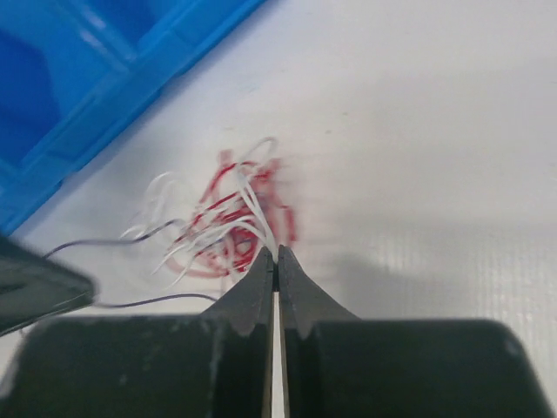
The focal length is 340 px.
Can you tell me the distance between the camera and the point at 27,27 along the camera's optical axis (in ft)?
1.294

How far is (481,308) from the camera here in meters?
0.181

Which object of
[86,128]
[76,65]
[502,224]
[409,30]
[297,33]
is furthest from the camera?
[76,65]

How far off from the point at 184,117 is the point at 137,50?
6.4 cm

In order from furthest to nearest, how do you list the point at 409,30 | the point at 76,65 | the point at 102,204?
the point at 76,65
the point at 102,204
the point at 409,30

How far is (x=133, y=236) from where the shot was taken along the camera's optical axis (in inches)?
11.76

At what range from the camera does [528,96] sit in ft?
0.619

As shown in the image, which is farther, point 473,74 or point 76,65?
point 76,65

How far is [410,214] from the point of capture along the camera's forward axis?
204 millimetres

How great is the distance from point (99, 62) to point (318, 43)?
0.821ft

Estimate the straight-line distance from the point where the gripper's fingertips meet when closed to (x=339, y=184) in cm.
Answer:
9.6

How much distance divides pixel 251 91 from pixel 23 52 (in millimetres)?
307

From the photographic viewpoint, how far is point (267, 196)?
0.816 ft

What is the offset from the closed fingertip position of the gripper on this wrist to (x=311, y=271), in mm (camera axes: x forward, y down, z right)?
(75, 20, 22)

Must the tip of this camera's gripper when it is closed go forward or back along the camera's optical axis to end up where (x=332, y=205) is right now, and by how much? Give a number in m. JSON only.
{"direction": "forward", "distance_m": 0.077}

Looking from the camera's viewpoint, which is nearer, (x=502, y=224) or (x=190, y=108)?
(x=502, y=224)

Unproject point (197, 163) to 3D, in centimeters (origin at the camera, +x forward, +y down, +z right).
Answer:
(28.3, -4.2, -6.8)

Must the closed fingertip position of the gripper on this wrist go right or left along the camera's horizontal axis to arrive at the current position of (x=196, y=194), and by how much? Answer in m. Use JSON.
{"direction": "left", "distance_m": 0.067}

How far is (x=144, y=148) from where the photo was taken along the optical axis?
1.026 ft

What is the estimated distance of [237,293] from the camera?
0.094 metres

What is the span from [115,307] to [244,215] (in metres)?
0.149

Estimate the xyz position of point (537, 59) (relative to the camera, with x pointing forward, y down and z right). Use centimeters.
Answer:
(19.0, -8.7, 14.6)

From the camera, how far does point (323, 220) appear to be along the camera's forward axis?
22.7cm

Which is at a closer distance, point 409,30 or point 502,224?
point 502,224

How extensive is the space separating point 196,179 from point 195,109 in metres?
0.064

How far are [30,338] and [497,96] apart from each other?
0.774 feet

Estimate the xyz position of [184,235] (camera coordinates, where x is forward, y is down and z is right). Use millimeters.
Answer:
(275, 18, -77)
